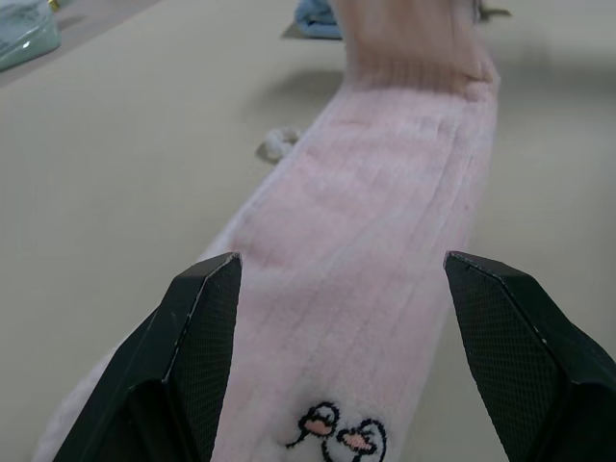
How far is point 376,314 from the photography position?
159 millimetres

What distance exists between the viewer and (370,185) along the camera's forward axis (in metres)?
0.221

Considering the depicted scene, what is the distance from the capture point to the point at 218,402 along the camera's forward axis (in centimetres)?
7.7

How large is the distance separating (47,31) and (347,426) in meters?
0.551

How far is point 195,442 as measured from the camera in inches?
2.51

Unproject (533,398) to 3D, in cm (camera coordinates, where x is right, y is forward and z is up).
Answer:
(3.9, 6.5, -2.9)

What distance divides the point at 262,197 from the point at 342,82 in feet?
0.493

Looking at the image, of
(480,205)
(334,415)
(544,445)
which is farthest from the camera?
(480,205)

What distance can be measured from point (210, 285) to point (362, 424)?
0.281 ft

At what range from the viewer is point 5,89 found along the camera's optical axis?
15.05 inches

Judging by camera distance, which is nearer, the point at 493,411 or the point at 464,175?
the point at 493,411

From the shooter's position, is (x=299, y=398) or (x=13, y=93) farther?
(x=13, y=93)

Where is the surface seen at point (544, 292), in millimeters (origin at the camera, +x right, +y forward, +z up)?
(46, 72, -12)

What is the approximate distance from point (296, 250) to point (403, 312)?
58mm

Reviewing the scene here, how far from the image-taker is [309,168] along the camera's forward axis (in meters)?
0.237

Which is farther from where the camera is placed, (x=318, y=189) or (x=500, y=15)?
(x=500, y=15)

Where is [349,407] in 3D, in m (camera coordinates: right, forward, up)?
(0.015, 0.134, -0.062)

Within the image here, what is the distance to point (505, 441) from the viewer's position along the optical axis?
7.3 cm

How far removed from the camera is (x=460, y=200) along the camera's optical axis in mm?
207

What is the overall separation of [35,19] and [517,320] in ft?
1.982

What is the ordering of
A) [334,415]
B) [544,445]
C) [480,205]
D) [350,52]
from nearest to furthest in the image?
[544,445] → [334,415] → [480,205] → [350,52]

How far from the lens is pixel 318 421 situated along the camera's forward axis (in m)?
0.131

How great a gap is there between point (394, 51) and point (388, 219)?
6.63 inches
